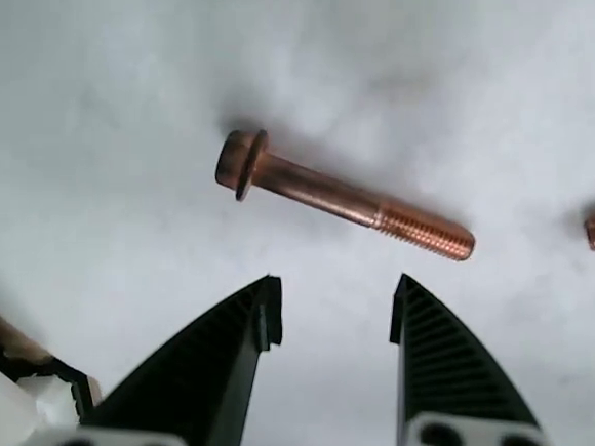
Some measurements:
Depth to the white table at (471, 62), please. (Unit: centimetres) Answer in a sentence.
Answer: Its depth is about 11.8 cm.
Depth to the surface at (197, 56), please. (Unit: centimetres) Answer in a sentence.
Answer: Its depth is about 13.5 cm.
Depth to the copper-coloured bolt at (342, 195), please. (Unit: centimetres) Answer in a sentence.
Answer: Its depth is about 14.1 cm.
